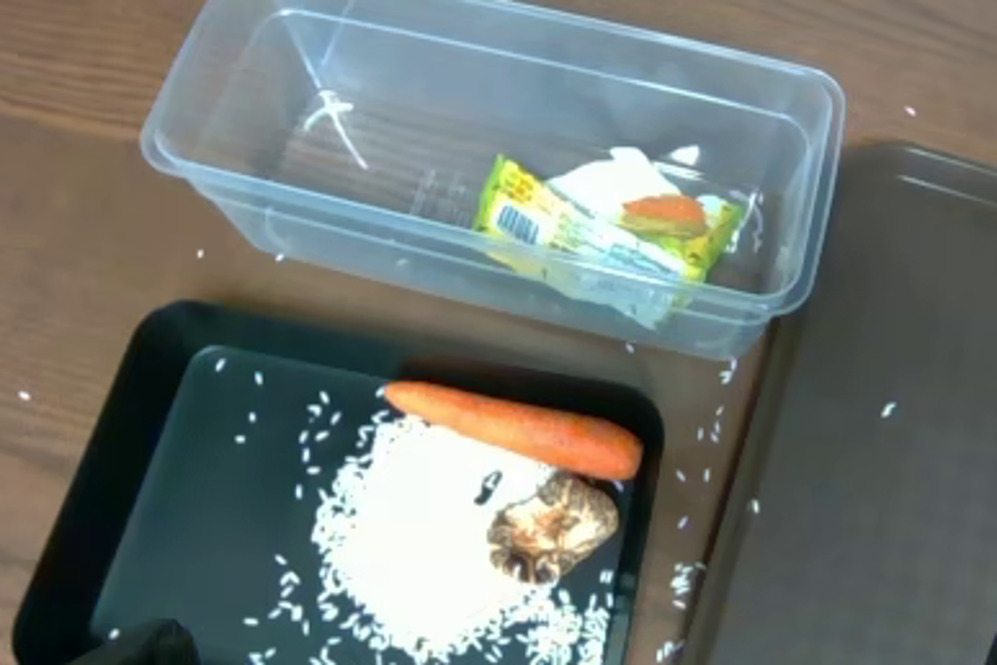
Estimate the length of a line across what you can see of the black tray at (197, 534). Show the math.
Physical size ~ 27.7 cm
Edges: (75, 477), (633, 602)
Size in pixels = sqrt((633 - 75)**2 + (602 - 477)**2) = 572 px
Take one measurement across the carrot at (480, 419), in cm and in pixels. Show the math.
Physical size ~ 13.5 cm
Edges: (385, 395), (640, 459)
Size in pixels = sqrt((640 - 385)**2 + (459 - 395)**2) = 263 px
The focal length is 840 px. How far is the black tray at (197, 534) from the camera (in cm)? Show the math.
Distance from the camera = focal length * physical size / size in pixels = 840 * 27.7 / 572 = 40.7 cm
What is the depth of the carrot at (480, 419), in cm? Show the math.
Distance from the camera = focal length * physical size / size in pixels = 840 * 13.5 / 263 = 43.1 cm
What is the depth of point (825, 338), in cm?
45.8
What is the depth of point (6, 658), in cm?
40.0
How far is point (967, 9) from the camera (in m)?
0.541
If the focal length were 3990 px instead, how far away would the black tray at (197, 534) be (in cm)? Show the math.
Distance from the camera = focal length * physical size / size in pixels = 3990 * 27.7 / 572 = 193.2 cm
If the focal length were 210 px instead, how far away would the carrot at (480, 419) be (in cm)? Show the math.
Distance from the camera = focal length * physical size / size in pixels = 210 * 13.5 / 263 = 10.8 cm
